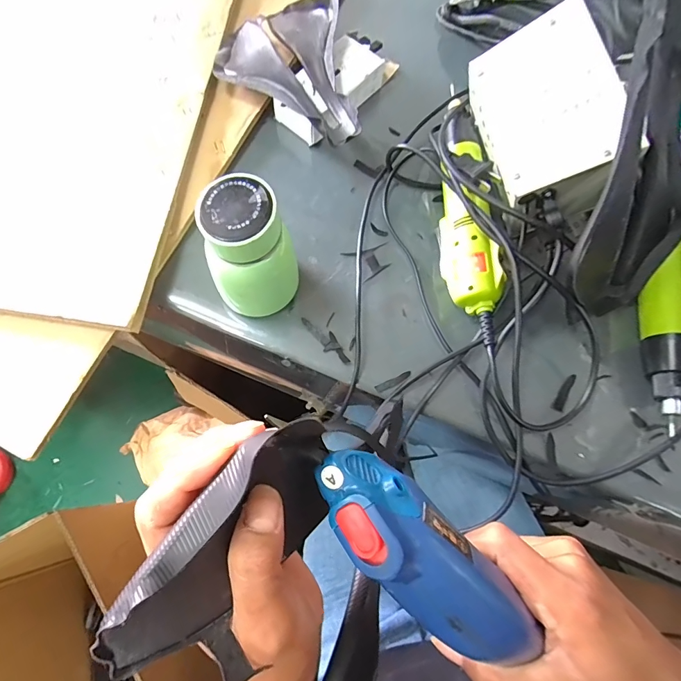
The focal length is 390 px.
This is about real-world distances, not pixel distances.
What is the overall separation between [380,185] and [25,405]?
1.388 feet

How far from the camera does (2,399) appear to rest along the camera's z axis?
334 millimetres

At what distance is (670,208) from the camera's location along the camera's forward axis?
0.386 m

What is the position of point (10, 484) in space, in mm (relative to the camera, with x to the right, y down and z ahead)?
(-1018, 445, 1072)

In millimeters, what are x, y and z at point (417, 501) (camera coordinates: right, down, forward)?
(33, 73, 176)

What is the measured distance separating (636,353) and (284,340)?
33.6 cm

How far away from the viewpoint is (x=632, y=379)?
0.408 metres

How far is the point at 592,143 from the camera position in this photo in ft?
1.154

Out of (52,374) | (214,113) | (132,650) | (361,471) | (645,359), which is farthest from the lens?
(214,113)

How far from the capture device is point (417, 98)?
496 mm

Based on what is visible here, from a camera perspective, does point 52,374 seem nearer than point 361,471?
No

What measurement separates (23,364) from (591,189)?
21.44 inches

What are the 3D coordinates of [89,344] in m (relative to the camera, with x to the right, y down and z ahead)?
(-0.247, 0.005, 0.359)

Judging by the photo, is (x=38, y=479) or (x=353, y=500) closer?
(x=353, y=500)

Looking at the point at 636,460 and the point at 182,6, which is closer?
the point at 636,460

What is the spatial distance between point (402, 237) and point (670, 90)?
21.9cm

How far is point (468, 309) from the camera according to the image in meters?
0.390

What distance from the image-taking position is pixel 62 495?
1062 millimetres

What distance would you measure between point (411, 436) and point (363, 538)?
340 millimetres

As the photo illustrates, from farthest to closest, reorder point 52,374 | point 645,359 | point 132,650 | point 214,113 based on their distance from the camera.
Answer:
point 214,113 → point 645,359 → point 52,374 → point 132,650

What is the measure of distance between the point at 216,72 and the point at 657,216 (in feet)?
1.551

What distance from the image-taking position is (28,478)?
3.540ft

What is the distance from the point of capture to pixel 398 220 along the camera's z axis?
17.42 inches
